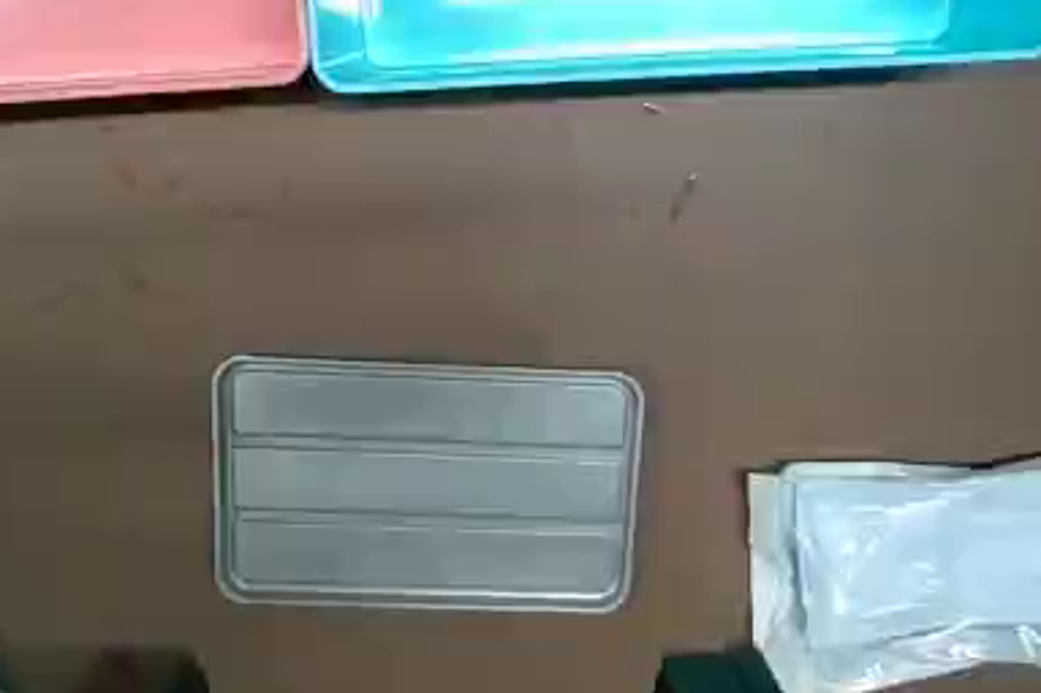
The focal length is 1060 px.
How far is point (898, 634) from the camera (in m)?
0.59
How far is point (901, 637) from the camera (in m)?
0.59
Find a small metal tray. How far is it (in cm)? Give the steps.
Pixel: (373, 482)
Edges: (215, 478), (633, 491)
Span in the image = sqrt((633 - 215)^2 + (491 - 478)^2) = 418 px
Actual span: about 23.7 cm
Distance from the camera = focal length * actual span / span in the image = 1060 * 23.7 / 418 = 60.1 cm
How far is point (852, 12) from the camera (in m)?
0.53
